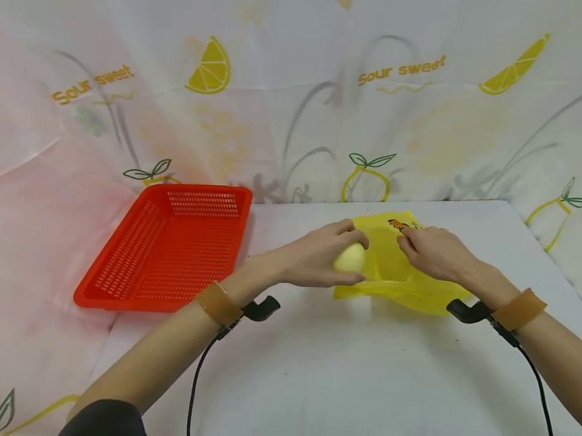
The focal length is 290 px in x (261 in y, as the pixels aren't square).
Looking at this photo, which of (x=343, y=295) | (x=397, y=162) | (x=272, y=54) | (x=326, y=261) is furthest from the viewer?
(x=397, y=162)

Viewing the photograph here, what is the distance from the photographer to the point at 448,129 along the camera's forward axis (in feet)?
2.020

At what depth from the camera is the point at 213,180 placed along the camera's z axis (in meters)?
0.742

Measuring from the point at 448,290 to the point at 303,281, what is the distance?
0.949 ft

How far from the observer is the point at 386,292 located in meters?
0.462

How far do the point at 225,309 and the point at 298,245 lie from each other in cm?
12.6

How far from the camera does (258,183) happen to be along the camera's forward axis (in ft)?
2.437

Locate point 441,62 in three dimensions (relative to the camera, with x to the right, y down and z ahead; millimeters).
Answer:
(271, -312, 495)

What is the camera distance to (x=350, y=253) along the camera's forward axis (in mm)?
411

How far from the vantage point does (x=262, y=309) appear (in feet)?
1.304

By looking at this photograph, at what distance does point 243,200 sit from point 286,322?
0.316 meters

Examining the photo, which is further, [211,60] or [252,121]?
[252,121]

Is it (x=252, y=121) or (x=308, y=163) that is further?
(x=308, y=163)

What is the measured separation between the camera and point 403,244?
45.5 centimetres

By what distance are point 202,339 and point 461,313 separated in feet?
1.160

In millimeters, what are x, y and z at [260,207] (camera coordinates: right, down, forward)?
(-82, -31, 799)

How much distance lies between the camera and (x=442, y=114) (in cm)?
59.0

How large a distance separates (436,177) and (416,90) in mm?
277

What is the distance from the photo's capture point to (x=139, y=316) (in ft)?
2.092

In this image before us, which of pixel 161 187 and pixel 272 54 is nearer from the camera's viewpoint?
pixel 272 54

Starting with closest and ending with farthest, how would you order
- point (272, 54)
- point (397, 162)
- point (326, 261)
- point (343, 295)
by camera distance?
point (326, 261), point (343, 295), point (272, 54), point (397, 162)

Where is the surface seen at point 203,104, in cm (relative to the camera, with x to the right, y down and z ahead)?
(-17.4, -25.3, 58.9)

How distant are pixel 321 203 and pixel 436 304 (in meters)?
0.427
